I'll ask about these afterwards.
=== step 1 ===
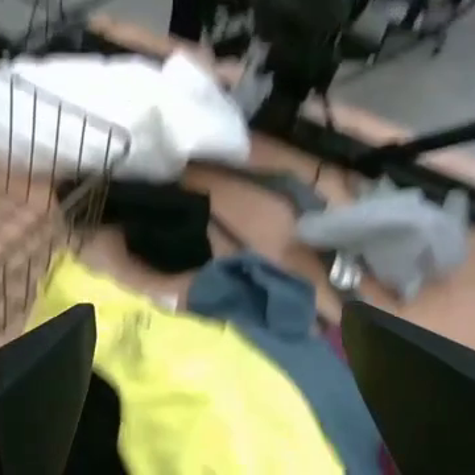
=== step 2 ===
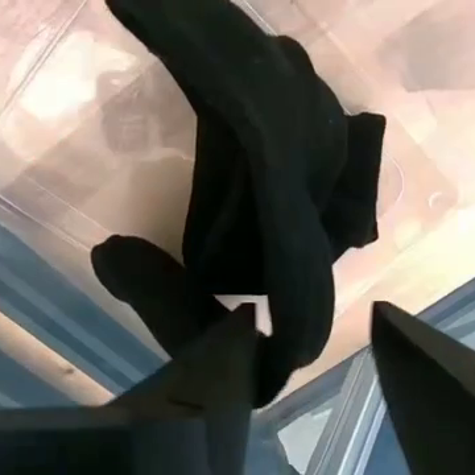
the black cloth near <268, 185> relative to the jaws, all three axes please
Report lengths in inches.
Move 0.4 inches left, 1.3 inches up and 0.0 inches forward.
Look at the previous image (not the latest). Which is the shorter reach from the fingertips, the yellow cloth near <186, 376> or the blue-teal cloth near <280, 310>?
The yellow cloth is closer.
